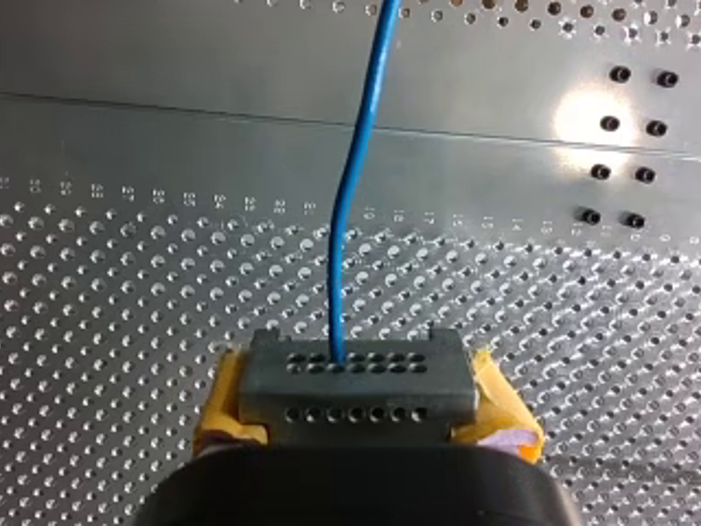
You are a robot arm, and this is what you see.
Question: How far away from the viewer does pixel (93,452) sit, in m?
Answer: Estimated at 0.490 m.

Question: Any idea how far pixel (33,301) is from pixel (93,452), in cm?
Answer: Close to 12.4 cm.

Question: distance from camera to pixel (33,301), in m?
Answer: About 0.455 m from the camera.

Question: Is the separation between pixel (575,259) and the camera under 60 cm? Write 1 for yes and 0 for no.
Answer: 1

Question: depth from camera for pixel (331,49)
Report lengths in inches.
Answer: Its depth is about 16.2 in.

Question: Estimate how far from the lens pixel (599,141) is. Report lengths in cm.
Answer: Somewhere near 43.0 cm.

